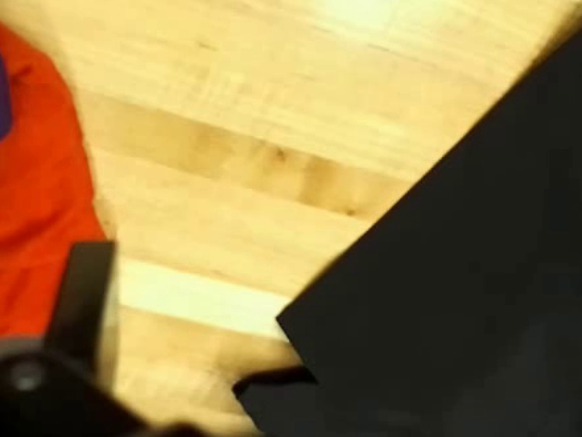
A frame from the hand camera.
the spot at pixel <21, 116> or the spot at pixel <426, 363> farther away	The spot at pixel <426, 363>.
direct distance the spot at pixel <523, 355>–the spot at pixel <21, 116>	11.0 inches.
sensor-to-spot at pixel <178, 347> distance	19.5 inches.
distance from the spot at pixel <426, 363> to the spot at pixel <94, 37>	9.3 inches.
the spot at pixel <523, 355> depth	20.0 inches.
